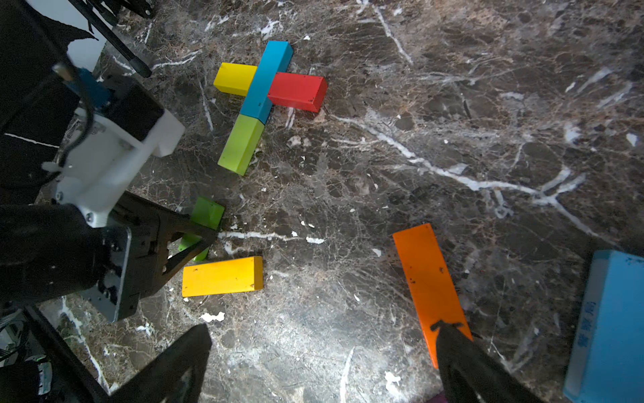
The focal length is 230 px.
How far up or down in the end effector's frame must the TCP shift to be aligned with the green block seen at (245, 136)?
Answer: Up: 41 mm
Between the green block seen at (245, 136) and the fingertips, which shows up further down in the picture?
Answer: The fingertips
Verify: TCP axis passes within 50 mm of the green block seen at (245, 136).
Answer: No
